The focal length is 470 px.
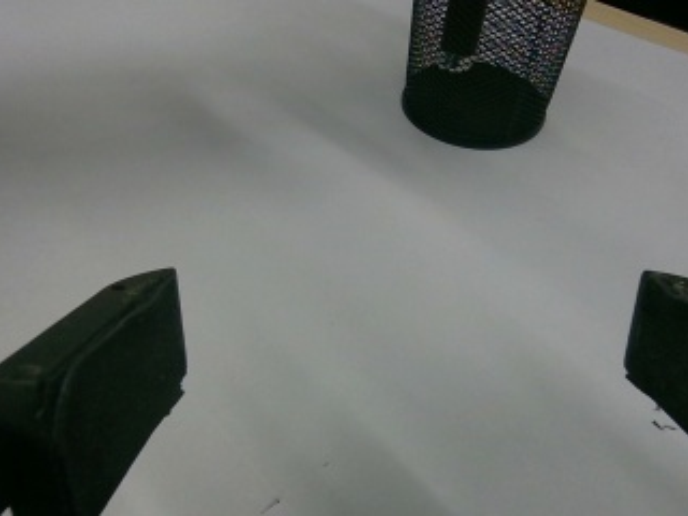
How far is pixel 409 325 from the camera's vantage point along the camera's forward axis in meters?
0.177

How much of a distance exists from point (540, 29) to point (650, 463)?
177mm

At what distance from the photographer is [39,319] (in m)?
0.181

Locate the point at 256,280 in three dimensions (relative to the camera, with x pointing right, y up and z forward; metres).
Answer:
(-0.035, -0.009, 0.191)

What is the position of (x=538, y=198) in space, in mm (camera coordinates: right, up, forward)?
(94, 28, 220)

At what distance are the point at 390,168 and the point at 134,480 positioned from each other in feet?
0.556

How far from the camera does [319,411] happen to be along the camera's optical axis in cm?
15.6

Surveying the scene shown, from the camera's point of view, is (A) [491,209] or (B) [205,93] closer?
(A) [491,209]

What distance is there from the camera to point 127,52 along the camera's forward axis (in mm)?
315

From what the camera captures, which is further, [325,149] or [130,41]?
[130,41]

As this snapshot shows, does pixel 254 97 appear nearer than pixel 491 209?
No

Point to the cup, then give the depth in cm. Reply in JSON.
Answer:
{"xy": [489, 65], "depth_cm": 21.6}

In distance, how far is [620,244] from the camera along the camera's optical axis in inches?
7.93

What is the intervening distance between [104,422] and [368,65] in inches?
11.16

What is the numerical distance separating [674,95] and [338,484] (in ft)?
0.983

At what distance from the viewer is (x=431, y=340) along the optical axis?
17.2 cm

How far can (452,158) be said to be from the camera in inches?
9.48

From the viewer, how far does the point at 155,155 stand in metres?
0.244
